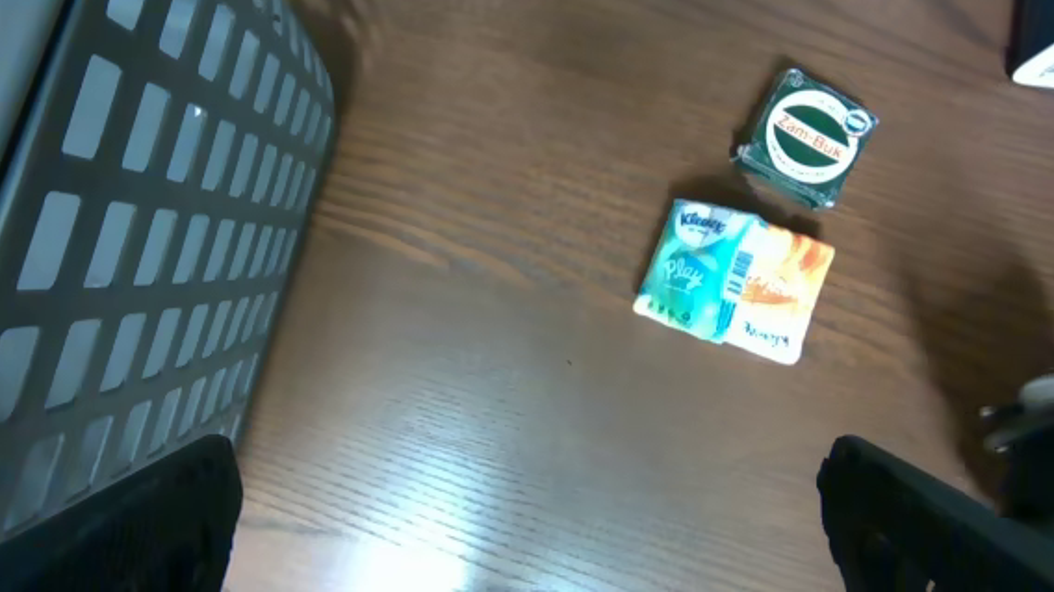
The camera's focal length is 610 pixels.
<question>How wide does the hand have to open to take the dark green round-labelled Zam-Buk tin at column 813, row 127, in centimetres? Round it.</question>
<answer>About 6 centimetres</answer>
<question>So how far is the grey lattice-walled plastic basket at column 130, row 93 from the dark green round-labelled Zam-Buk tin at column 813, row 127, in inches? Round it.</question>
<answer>About 14 inches</answer>
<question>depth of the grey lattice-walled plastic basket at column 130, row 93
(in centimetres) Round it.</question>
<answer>About 17 centimetres</answer>
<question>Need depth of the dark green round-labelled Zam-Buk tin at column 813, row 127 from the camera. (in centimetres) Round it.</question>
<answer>About 36 centimetres</answer>
